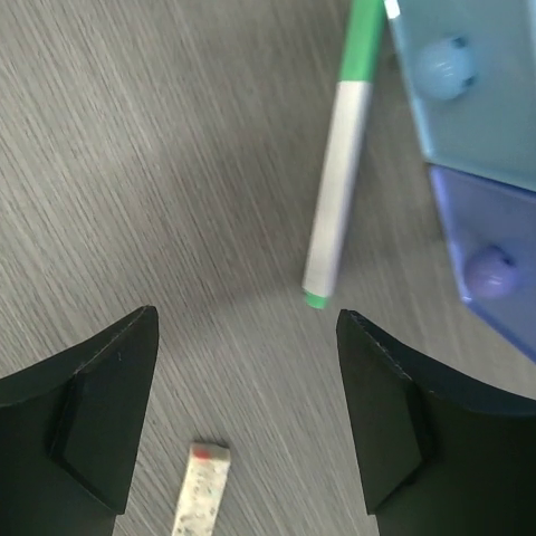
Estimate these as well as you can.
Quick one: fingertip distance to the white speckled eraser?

The white speckled eraser is 0.099 meters away.

